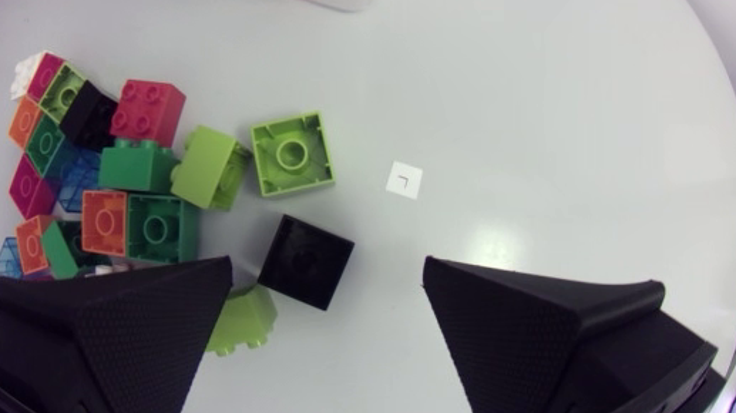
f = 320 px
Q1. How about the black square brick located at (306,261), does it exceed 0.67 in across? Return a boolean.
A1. true

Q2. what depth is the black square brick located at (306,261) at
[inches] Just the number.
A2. 5.2

